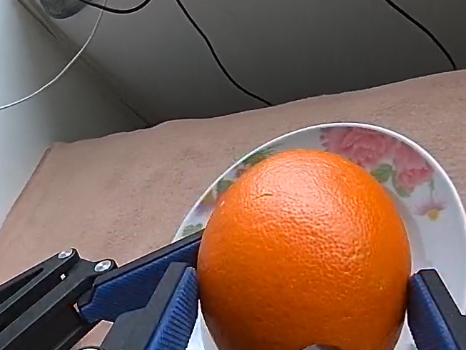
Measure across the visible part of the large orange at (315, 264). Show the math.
Real size ≈ 5.8 cm
Opposite edges: (198, 259), (410, 269)
Size in the image = sqrt((410 - 198)^2 + (269 - 259)^2) = 212 px
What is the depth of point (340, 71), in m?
0.478
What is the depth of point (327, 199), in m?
0.114
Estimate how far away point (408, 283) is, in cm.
11.5
